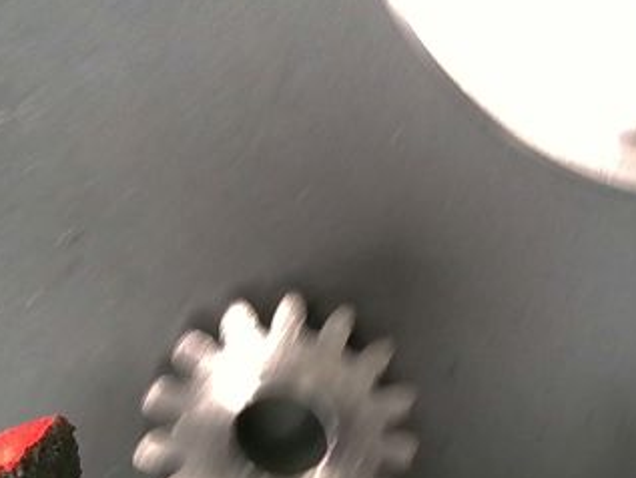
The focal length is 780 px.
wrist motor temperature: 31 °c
What distance separates the spot at pixel column 185, row 133 from the loose gear at column 277, row 432? Give it in cm. Roughly is fine. Tell me briefly.

approx 6 centimetres

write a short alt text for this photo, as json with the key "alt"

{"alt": "blurry close view of a metal gear on a dark grey surface, with a white curved object and a red and black piece at the edges"}

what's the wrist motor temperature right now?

31 °c

Find the real distance, not the image one, between the spot at pixel column 227, row 246 and the spot at pixel column 570, row 298. Give it in cm. Roughly is fine. Tell me briefly.

Approximately 7 centimetres.

What is the depth value of the spot at pixel column 129, row 428? Give it in cm. Roughly is fine. Tell me briefly.

I'd say 14 centimetres.

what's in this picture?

a slightly blurry metal gear with a round hole in the middle sits on a dark grey surface, with part of a bright white rounded object at the top right and a red and black piece at the bottom left.

